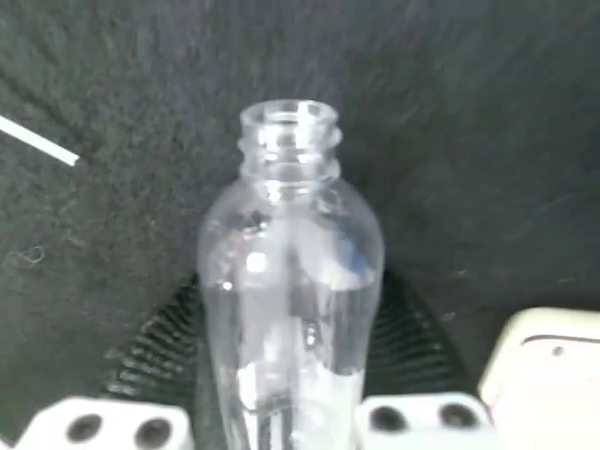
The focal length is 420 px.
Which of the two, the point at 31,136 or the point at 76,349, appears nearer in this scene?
the point at 31,136

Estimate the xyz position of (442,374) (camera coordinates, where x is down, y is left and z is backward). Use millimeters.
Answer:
(31, -30, -87)

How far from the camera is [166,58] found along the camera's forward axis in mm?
106

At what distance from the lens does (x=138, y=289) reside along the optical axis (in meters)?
0.142

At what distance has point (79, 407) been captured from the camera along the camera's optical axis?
7.9cm

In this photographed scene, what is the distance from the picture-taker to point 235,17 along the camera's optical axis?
0.101m

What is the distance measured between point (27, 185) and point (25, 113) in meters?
0.022

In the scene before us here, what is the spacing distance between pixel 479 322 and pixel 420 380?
6.3cm

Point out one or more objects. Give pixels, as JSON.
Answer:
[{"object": "uncapped bottle", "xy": [293, 254]}]

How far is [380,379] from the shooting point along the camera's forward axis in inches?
3.50

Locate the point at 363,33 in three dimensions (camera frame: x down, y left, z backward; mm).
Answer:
(-44, -16, -101)

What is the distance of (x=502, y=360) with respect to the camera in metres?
0.141

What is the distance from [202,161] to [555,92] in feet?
0.303

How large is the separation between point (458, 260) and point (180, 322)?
8.2 centimetres

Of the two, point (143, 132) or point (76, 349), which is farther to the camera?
point (76, 349)

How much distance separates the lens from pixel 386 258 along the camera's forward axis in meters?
0.133

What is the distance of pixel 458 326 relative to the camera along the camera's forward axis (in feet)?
0.464
